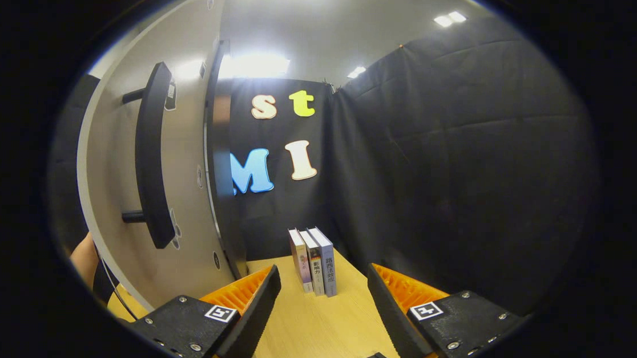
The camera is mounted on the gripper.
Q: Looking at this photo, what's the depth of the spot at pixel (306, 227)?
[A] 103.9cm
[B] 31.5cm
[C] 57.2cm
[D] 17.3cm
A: [A]
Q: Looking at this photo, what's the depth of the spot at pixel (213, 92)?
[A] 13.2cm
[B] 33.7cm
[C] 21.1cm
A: [B]
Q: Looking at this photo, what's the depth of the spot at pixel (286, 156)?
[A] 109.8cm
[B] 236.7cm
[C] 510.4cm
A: [A]
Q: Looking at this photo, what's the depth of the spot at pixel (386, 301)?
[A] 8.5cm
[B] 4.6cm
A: [A]
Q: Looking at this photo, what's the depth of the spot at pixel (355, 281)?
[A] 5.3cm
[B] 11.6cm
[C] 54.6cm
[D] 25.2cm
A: [C]
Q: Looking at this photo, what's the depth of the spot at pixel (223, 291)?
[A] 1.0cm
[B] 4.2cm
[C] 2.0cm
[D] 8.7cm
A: [D]
